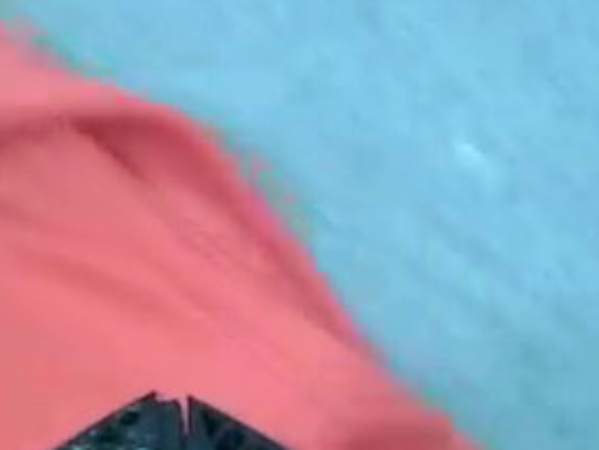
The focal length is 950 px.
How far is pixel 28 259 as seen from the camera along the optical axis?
0.851 feet

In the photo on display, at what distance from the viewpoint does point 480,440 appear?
0.918ft

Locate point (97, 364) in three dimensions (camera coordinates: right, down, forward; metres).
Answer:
(-0.055, 0.038, 0.258)

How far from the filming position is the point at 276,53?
0.289 meters

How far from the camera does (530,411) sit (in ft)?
0.936

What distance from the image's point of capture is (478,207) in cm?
29.5

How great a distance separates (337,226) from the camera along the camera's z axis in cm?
28.3

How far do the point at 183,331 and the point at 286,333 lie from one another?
0.030 metres

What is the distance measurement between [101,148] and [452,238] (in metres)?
0.107

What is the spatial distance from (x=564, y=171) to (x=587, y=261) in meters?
0.029

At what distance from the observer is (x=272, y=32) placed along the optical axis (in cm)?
29.0

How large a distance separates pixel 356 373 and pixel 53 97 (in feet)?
0.379

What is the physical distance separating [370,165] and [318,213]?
2.3 cm

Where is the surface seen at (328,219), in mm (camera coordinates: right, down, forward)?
(9, -1, 283)

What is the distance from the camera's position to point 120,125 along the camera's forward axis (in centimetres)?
27.2

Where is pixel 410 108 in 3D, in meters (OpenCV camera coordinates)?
(0.034, -0.035, 0.297)

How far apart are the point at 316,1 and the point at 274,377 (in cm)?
11.5

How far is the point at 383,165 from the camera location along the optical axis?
0.291 metres
